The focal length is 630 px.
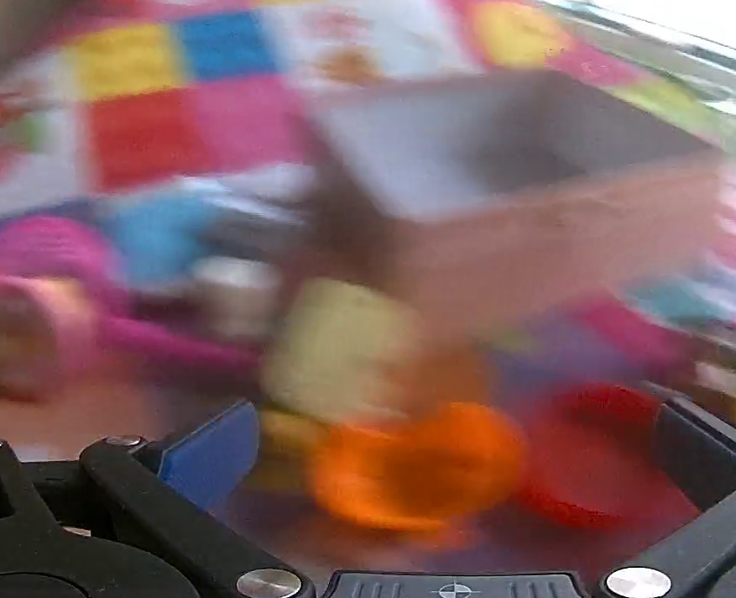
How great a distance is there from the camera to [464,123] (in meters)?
0.444

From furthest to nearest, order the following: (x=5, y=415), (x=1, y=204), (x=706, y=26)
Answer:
1. (x=706, y=26)
2. (x=1, y=204)
3. (x=5, y=415)

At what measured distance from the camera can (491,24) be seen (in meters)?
0.654

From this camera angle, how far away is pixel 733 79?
1.883 m

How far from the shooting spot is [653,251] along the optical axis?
0.300 m

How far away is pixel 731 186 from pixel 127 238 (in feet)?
1.064

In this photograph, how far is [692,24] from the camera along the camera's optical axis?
219.2 centimetres

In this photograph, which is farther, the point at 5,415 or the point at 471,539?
the point at 5,415

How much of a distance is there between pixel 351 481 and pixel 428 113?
0.300 metres

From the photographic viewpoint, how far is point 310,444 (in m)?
0.222

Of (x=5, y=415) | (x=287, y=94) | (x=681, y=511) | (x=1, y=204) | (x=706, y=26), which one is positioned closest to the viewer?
(x=681, y=511)

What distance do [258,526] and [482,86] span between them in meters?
0.344

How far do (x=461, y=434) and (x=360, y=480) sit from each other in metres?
0.038

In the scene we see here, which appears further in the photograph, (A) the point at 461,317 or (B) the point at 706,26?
(B) the point at 706,26

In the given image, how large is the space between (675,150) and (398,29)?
0.372m

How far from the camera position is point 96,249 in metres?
0.282

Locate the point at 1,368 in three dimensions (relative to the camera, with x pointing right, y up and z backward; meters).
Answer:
(-0.171, -0.035, -0.255)

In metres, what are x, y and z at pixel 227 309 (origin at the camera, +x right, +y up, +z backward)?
(-0.060, -0.005, -0.266)

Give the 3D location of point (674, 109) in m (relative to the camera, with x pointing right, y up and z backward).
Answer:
(0.333, 0.206, -0.607)

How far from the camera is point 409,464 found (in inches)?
8.29

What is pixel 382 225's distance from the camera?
258mm

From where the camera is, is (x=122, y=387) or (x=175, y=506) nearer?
(x=175, y=506)

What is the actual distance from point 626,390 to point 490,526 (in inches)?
3.51
